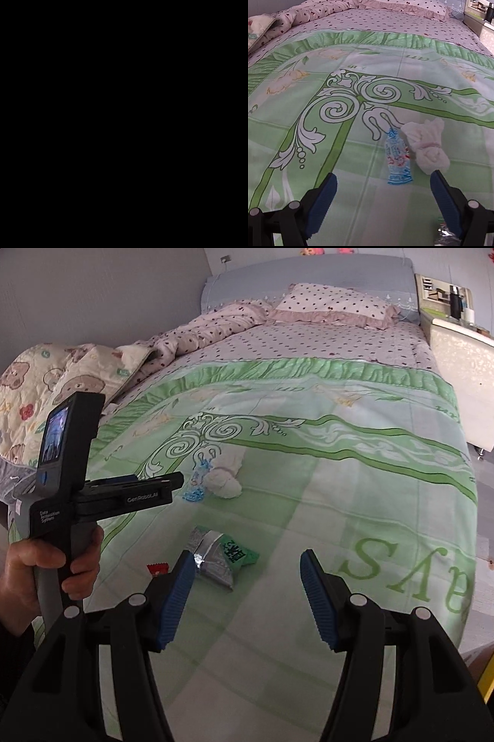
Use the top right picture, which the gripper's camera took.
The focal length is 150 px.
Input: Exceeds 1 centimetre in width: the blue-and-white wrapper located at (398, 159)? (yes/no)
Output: Yes.
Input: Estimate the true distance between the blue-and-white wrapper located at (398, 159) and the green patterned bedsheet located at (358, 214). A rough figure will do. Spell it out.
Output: Eight centimetres.
